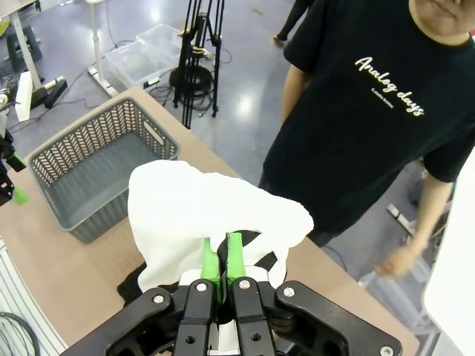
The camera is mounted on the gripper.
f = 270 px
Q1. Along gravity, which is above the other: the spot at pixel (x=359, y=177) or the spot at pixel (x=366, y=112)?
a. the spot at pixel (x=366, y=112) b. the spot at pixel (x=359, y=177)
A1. a

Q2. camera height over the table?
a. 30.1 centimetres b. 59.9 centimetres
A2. b

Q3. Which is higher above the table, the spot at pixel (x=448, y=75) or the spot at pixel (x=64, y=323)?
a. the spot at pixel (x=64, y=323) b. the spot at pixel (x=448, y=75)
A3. b

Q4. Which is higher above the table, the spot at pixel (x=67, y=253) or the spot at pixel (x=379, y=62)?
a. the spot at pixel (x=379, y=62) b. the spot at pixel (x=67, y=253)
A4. a

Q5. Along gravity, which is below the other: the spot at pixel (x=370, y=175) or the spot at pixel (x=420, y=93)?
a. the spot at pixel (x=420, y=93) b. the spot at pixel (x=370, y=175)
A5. b

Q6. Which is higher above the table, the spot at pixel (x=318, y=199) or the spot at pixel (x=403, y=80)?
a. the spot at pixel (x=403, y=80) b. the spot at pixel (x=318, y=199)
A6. a

